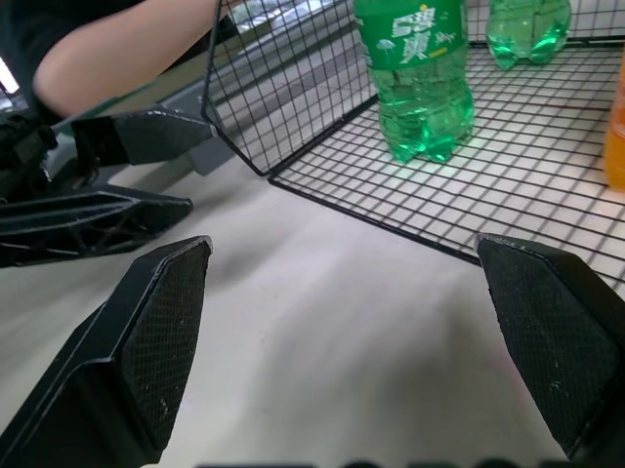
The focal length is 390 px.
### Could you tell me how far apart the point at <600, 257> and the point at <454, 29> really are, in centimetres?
13.9 centimetres

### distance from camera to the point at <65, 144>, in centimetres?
20.5 centimetres

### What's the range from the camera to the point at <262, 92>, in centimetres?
36.9 centimetres

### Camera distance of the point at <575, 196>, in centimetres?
19.7 centimetres

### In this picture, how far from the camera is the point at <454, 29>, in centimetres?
21.0 centimetres

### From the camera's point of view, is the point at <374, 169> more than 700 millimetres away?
no

